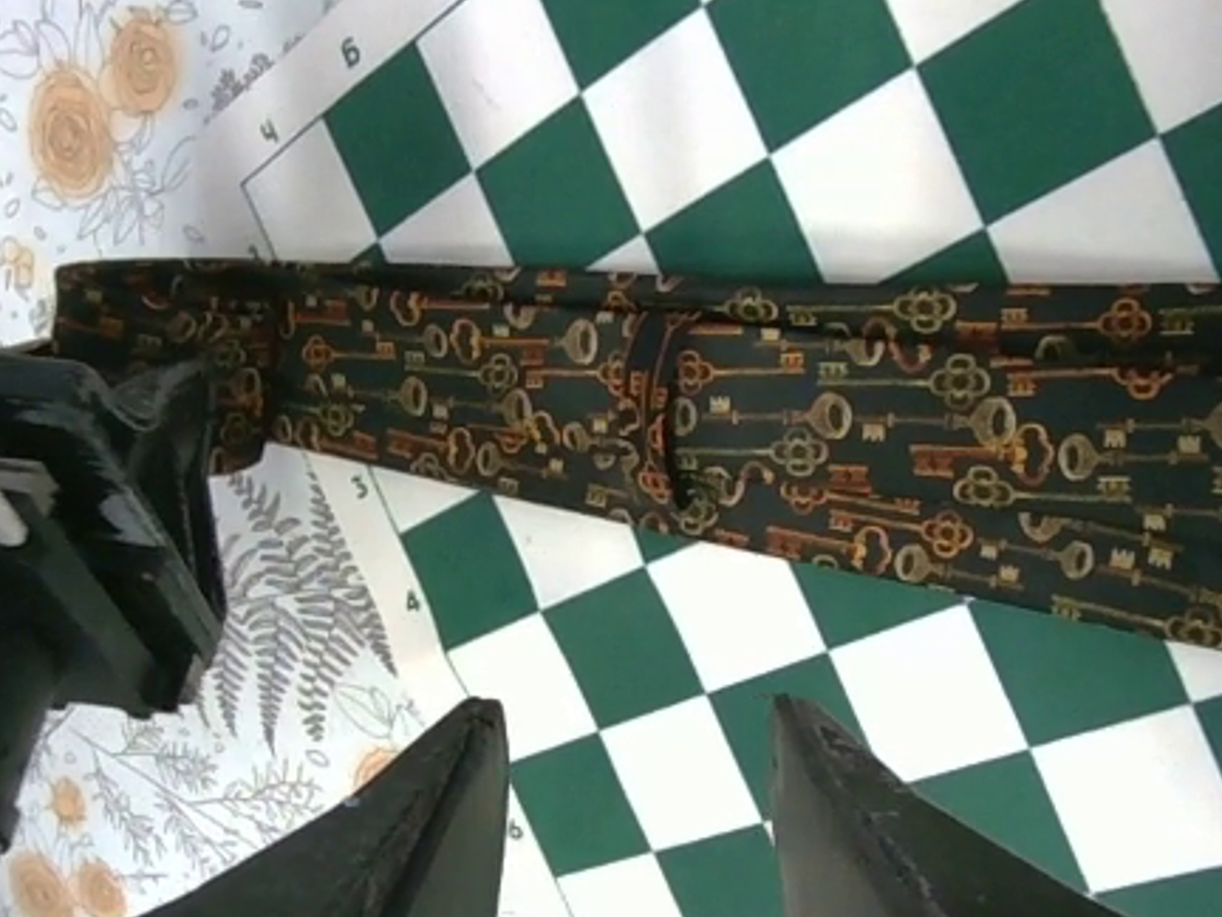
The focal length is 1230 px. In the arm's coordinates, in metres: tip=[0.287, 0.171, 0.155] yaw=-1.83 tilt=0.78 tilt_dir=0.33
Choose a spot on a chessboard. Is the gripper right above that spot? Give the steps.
Chessboard: at (1016, 83)
Spot straight below the gripper: (955, 515)
Error right in the image: about 0.007 m
Error up in the image: about 0.090 m
Image right, in the arm's axes = (cos(yaw), sin(yaw)) = (cos(-1.83), sin(-1.83)) = (-0.256, -0.967)
Image up, in the arm's axes = (-sin(yaw), cos(yaw)) = (0.967, -0.256)
Move = error right * image right + error up * image up = 0.007 * (-0.256, -0.967) + 0.090 * (0.967, -0.256) = (0.085, -0.030) m
Target = tip + move = (0.287, 0.171) + (0.085, -0.030) = (0.372, 0.141) m
Distance to move = sqrt(0.085^2 + (-0.030)^2) = 0.090 m
Lined up (within 0.02 m)? 0.090 >= 0.02, so no
